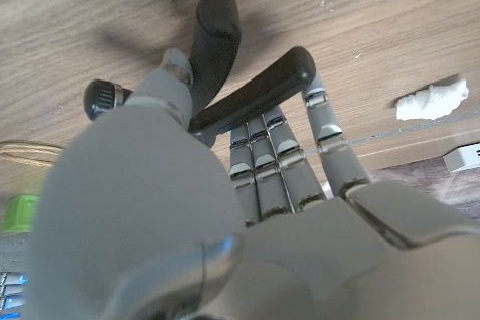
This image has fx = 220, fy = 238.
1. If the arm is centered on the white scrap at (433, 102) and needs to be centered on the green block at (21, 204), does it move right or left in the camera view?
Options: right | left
left
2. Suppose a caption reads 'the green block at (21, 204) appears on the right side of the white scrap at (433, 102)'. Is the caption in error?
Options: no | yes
yes
